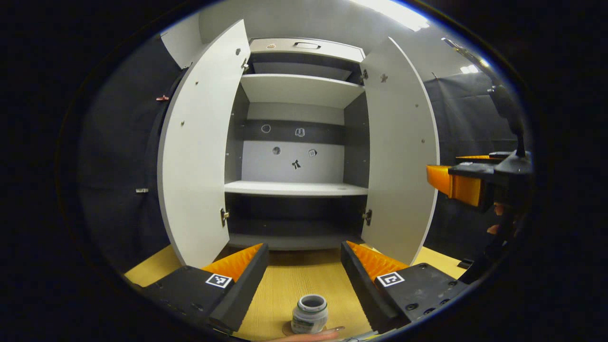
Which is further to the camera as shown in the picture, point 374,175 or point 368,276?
point 374,175

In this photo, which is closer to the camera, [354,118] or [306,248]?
[306,248]

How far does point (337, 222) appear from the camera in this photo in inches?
26.53

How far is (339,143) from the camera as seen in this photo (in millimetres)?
740

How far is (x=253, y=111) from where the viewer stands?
2.234 ft

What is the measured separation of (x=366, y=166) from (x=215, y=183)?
0.502 meters

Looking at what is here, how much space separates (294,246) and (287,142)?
51.2 cm

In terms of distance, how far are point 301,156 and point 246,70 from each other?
52.0 cm

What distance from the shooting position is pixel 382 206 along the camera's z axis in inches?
15.80

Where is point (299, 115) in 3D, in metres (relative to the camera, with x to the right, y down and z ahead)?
(-0.015, -0.328, 0.711)

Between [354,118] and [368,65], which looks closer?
[368,65]

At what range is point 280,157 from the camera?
70.8cm

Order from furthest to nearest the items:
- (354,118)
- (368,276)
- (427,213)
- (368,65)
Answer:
(354,118)
(368,65)
(427,213)
(368,276)

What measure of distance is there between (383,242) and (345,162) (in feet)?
1.547

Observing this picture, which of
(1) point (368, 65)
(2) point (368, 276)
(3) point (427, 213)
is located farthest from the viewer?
(1) point (368, 65)

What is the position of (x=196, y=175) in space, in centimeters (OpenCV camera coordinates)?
(-22.2, 0.5, 26.1)

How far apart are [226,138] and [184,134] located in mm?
254

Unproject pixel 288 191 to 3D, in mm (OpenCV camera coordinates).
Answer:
(-44, 60, 447)

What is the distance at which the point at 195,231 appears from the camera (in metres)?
0.235

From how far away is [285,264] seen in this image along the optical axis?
51.9 centimetres

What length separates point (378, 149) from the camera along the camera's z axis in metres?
0.432

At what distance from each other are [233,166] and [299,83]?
1.483 feet

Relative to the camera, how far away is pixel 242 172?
0.688 m
